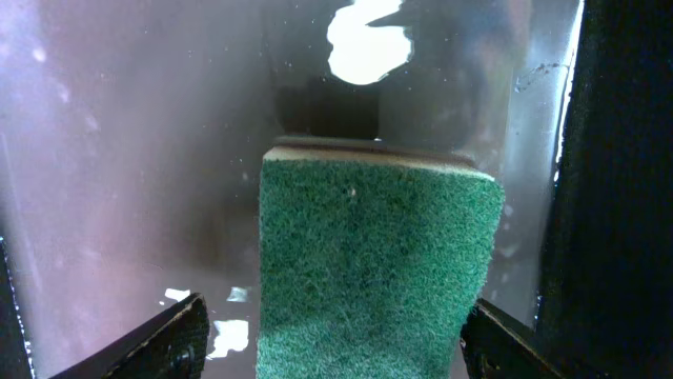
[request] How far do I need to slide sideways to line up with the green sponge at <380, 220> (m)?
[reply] 0.010 meters right.
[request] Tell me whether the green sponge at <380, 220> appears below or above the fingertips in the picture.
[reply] Above.
